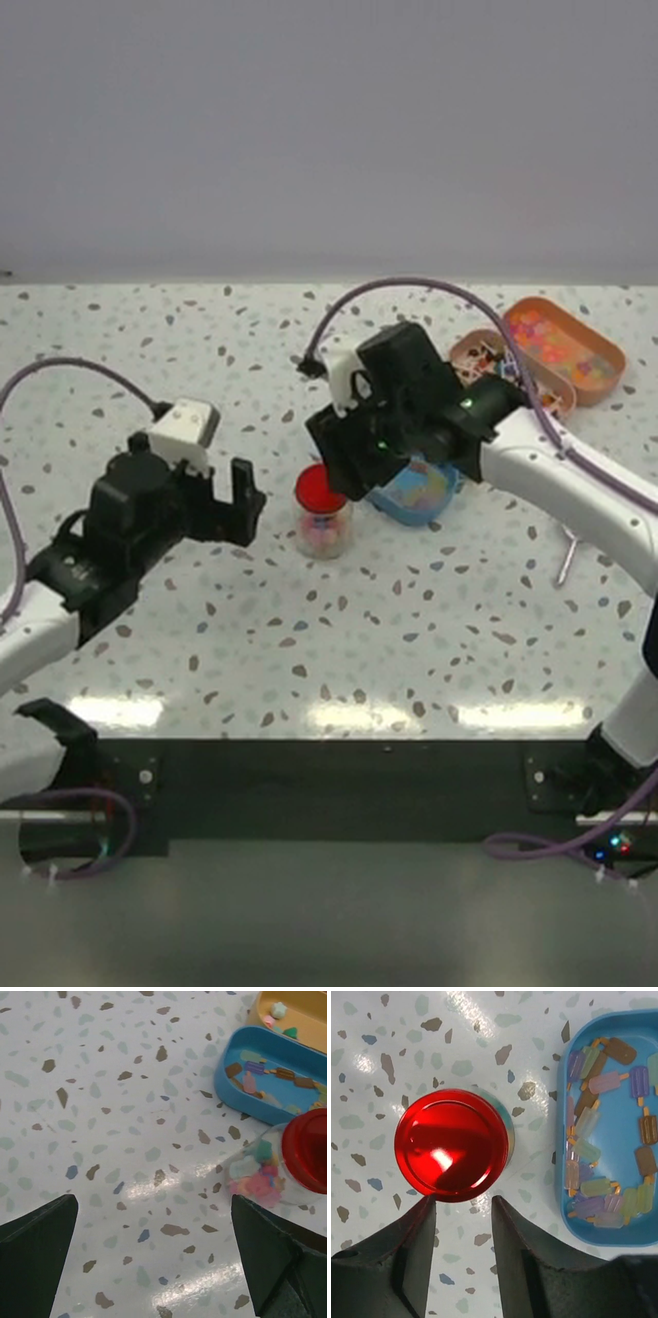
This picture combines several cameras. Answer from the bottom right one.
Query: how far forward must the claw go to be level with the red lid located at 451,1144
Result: 0.026 metres.
